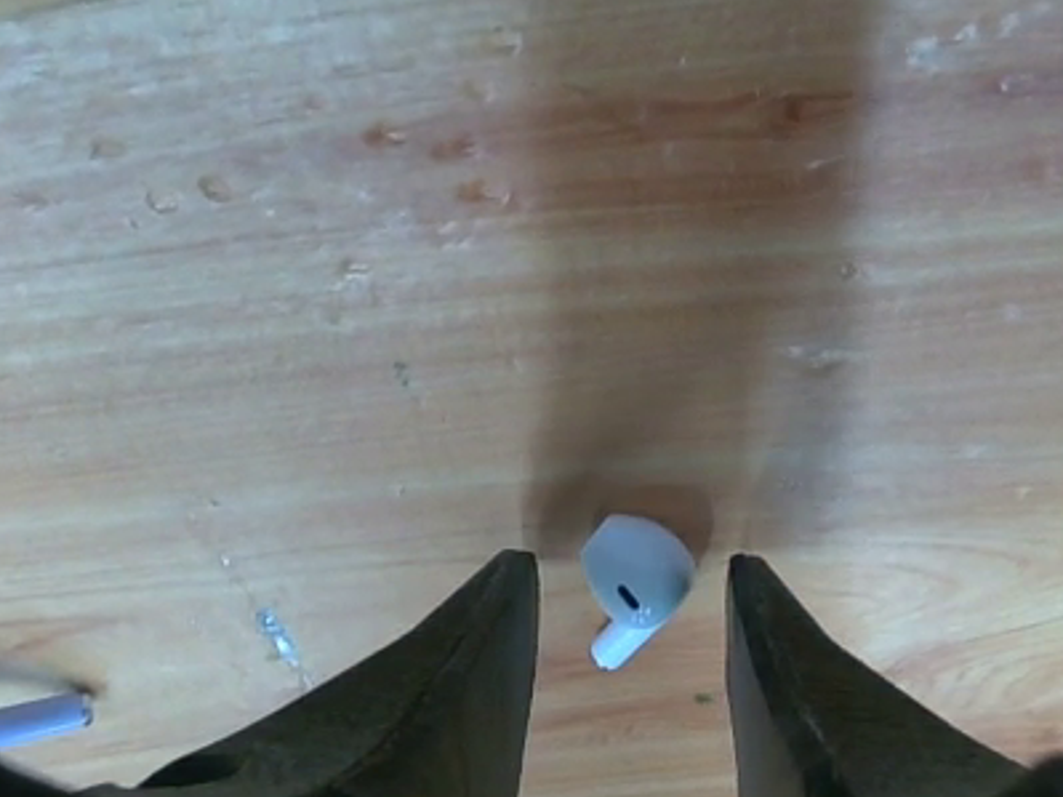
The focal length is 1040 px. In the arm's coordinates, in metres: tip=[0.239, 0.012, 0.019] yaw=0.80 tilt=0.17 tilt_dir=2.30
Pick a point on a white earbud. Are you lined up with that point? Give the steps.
White earbud: pixel (638, 561)
Where the gripper would land: (629, 582)
Gap right in the picture ≈ 0.001 m
Gap up in the picture ≈ 0.003 m
Picture right, in the arm's axes = (cos(yaw), sin(yaw)) = (cos(0.80), sin(0.80)) = (0.697, 0.717)
Picture up, in the arm's axes = (-sin(yaw), cos(yaw)) = (-0.717, 0.697)
Move = gap right × picture right + gap up × picture up = 0.001 × (0.697, 0.717) + 0.003 × (-0.717, 0.697) = (-0.001, 0.003) m
Target = tip + move = (0.239, 0.012) + (-0.001, 0.003) = (0.238, 0.015) m
Length of the move = √((-0.001)² + 0.003²) = 0.003 m
Lined up (within 0.02 m)? 0.003 < 0.02, so yes
